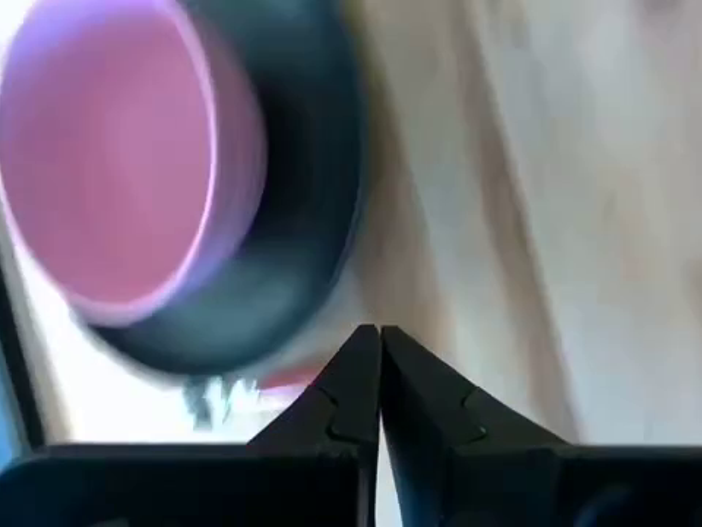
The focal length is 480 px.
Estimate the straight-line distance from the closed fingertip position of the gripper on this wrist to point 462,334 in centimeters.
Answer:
11.6

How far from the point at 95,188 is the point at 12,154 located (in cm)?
4.0

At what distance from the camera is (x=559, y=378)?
200mm

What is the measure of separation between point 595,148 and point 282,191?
0.140 m

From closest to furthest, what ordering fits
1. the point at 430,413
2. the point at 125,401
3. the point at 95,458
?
the point at 95,458
the point at 430,413
the point at 125,401

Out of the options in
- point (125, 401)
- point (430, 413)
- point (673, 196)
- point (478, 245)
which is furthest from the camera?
point (125, 401)

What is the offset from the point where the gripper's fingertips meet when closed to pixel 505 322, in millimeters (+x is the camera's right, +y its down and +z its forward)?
(59, 6, 98)

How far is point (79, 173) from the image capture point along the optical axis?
24.1 cm

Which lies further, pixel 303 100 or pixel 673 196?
pixel 303 100

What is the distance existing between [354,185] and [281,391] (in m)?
0.126

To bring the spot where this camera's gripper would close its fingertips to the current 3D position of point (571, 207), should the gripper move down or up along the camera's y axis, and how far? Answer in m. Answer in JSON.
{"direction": "up", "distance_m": 0.043}

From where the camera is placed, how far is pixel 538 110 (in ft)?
0.624

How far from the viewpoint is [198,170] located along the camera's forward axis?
0.239m

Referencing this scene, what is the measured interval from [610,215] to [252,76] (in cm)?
17.1

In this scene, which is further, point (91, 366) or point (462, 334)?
point (91, 366)

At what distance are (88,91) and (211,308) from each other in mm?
126

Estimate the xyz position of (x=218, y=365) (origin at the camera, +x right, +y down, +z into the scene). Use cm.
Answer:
(-7.3, 5.6, 25.9)

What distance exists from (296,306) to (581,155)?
0.145 m

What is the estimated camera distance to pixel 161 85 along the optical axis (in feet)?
0.771

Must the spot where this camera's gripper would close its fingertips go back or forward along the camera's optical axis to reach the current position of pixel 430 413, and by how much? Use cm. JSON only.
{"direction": "back", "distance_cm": 4.3}

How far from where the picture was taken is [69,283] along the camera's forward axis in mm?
228

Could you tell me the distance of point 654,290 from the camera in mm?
181

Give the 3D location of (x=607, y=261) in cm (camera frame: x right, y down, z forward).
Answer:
(10.0, -0.1, 18.6)

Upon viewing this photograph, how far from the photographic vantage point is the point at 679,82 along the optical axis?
169 millimetres

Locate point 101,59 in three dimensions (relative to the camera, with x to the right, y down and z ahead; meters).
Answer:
(-0.119, -0.097, 0.223)

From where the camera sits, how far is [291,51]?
0.217 meters

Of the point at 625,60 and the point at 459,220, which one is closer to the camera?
the point at 625,60
